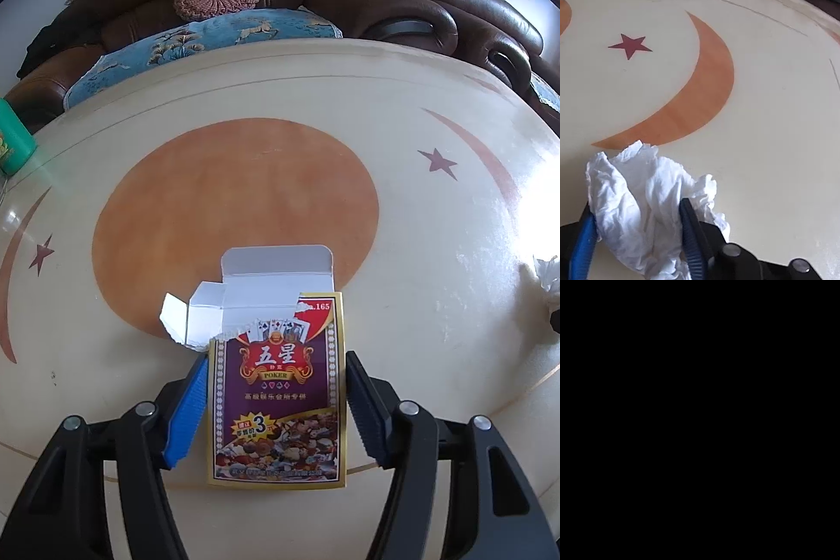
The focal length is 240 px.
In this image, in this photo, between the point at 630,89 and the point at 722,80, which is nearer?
the point at 630,89

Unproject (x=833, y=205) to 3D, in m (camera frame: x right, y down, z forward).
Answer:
(0.116, 0.052, 0.174)

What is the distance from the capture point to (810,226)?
6.22 inches

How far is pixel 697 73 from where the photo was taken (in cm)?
20.4

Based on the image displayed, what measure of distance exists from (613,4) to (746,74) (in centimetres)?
17.5

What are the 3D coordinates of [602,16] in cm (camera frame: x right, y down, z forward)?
(-9.9, -13.8, 22.1)

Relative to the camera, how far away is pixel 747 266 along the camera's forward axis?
0.224 feet

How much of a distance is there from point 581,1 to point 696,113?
0.21m

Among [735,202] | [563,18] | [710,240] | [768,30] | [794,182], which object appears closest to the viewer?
[710,240]

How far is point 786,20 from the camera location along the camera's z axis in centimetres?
33.2

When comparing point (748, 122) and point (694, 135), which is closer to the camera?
point (694, 135)

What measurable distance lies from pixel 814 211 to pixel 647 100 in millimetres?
155

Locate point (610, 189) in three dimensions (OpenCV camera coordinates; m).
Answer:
(-0.037, 0.021, 0.094)

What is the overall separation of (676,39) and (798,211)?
18.8 centimetres

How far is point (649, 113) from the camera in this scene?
0.17 meters

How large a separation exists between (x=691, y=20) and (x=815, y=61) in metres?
0.17

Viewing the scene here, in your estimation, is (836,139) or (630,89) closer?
(630,89)

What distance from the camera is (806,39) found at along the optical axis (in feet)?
1.03

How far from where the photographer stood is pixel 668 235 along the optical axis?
0.308 ft

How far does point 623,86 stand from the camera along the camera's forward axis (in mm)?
175

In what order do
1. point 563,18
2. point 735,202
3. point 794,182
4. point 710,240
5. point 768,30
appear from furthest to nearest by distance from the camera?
point 768,30 > point 563,18 > point 794,182 > point 735,202 > point 710,240

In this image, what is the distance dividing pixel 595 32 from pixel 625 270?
212 millimetres

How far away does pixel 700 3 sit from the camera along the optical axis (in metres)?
0.28
